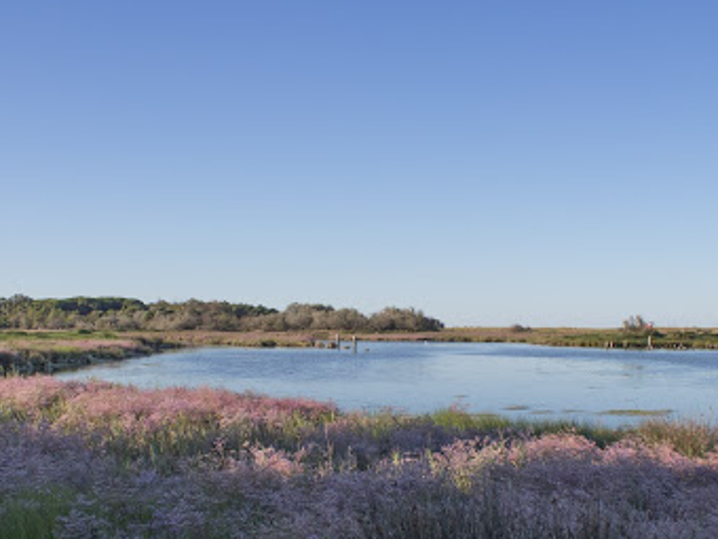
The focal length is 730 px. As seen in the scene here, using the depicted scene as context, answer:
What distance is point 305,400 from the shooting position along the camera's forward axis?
17.2 metres

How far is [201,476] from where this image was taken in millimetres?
7756

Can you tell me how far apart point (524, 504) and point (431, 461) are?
10.0 ft

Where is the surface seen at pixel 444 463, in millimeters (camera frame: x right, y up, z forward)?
(985, -2263, 8351)

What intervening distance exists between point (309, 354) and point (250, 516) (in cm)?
4803

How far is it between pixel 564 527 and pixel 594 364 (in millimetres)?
42898

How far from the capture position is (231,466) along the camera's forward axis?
825 centimetres

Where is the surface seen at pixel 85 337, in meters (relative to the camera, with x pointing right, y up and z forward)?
(-22.84, -5.71, 59.46)

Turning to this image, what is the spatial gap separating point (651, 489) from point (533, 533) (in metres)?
3.84

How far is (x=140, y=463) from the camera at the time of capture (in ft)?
29.4

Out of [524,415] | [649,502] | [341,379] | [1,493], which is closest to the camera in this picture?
[1,493]

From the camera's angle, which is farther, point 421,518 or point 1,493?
point 1,493

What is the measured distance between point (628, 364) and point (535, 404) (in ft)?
82.5

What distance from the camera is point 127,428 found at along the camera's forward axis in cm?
1194

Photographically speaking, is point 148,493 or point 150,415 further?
point 150,415

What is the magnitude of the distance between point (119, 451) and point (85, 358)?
3194cm

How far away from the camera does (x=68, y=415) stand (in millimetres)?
12759

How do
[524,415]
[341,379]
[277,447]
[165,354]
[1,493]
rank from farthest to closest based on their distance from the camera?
1. [165,354]
2. [341,379]
3. [524,415]
4. [277,447]
5. [1,493]

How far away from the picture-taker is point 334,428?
42.5ft

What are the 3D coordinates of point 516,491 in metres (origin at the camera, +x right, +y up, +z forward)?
(1.44, -2.05, 6.63)

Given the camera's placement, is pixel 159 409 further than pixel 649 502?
Yes

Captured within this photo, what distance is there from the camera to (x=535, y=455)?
32.0 ft

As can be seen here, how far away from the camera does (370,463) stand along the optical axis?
382 inches
